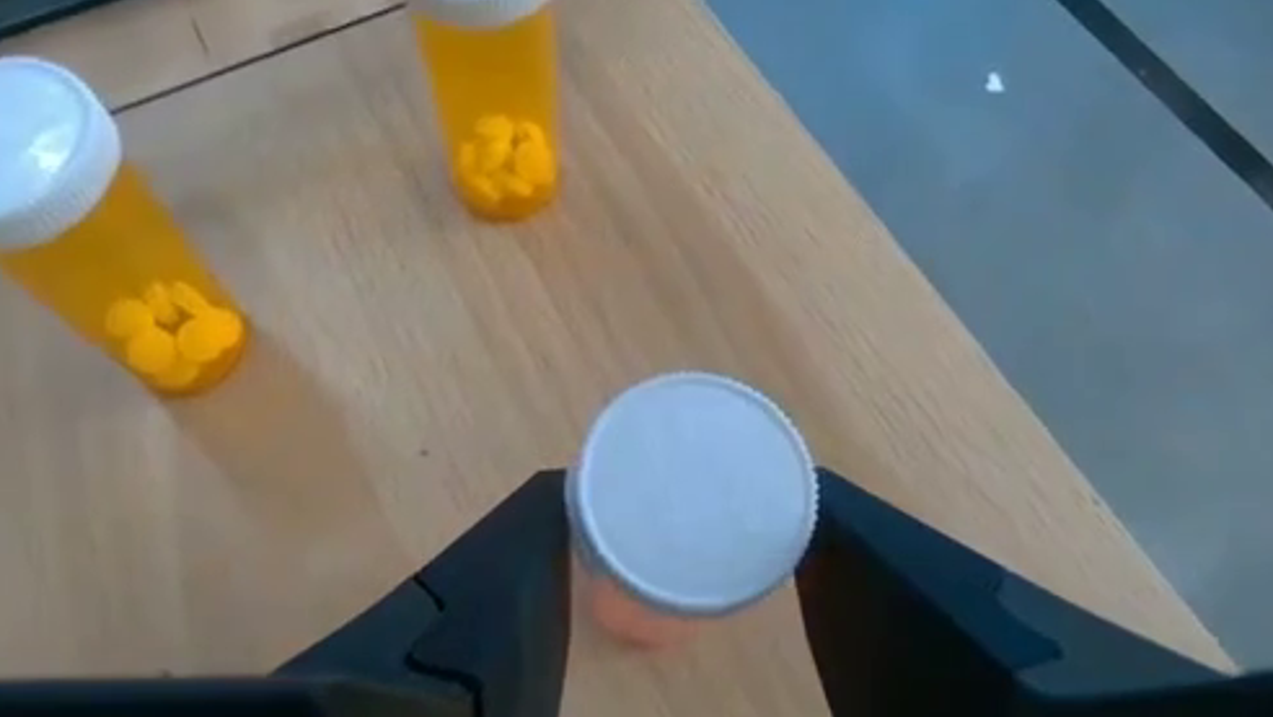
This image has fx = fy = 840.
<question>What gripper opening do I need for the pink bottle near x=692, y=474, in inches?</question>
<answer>1.1 in</answer>
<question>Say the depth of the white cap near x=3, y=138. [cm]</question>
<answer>10.5 cm</answer>
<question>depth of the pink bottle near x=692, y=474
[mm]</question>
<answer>89 mm</answer>
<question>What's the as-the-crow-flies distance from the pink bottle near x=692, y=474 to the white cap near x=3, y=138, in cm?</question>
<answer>9.6 cm</answer>
